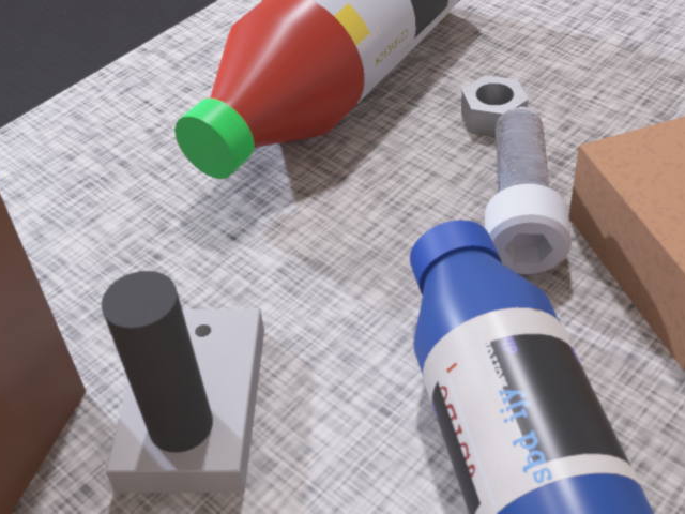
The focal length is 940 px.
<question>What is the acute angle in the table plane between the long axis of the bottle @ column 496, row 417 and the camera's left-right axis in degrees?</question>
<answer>78</answer>
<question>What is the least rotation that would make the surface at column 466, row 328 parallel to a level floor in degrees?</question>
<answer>27</answer>
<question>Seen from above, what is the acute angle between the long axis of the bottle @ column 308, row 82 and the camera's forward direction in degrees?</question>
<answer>37</answer>
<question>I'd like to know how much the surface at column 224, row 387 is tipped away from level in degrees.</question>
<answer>0</answer>
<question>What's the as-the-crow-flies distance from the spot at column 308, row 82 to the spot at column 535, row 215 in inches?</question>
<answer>4.3</answer>
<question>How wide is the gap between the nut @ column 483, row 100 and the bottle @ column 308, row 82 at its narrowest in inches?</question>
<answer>1.3</answer>
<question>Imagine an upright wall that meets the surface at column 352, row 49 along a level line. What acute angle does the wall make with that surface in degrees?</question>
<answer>26</answer>
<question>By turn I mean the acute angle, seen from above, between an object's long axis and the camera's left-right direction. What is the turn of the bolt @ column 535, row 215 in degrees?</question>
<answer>85</answer>
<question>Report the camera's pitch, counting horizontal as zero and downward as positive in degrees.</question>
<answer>46</answer>
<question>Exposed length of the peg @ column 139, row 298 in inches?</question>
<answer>2.4</answer>
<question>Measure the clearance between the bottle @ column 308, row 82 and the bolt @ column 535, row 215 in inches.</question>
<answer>2.3</answer>
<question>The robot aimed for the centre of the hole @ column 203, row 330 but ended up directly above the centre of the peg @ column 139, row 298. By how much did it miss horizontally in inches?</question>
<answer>1.5</answer>
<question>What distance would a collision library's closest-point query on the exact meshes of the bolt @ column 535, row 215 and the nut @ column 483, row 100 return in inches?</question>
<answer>0.4</answer>
